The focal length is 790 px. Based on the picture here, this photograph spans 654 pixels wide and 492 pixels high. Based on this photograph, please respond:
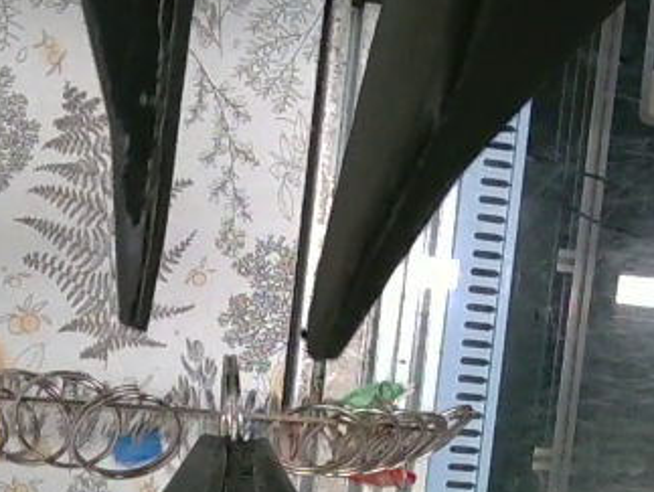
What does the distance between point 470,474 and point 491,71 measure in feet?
1.38

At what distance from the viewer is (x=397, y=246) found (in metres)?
0.12

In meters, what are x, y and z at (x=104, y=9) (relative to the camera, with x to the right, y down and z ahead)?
(-0.027, -0.028, 0.096)

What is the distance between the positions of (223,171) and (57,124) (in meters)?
0.10

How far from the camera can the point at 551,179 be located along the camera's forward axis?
0.51 m

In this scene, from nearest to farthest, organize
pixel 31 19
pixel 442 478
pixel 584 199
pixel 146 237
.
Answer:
pixel 146 237
pixel 31 19
pixel 442 478
pixel 584 199

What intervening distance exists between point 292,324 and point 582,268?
0.618 feet

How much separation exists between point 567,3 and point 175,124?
50 millimetres

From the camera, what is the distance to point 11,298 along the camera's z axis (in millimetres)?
430

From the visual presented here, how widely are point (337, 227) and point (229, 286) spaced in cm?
33.6

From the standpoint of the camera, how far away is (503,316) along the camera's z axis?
49.9 cm

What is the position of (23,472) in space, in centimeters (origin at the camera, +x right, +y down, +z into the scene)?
(-17.4, 12.9, 42.2)

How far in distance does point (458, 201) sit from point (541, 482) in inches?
7.26

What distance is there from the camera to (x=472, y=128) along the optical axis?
10.8 cm

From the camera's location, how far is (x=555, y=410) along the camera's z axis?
19.83 inches

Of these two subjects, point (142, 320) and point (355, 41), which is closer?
point (142, 320)

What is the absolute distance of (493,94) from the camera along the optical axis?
0.10 meters

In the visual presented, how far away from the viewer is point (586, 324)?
51.3 centimetres

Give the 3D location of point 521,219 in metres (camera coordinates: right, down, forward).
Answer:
(0.118, -0.014, 0.507)

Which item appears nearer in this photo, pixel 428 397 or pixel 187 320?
pixel 187 320

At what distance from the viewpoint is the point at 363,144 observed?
12.9 centimetres

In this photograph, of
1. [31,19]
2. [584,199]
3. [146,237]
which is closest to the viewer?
[146,237]

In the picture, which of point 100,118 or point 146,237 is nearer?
point 146,237
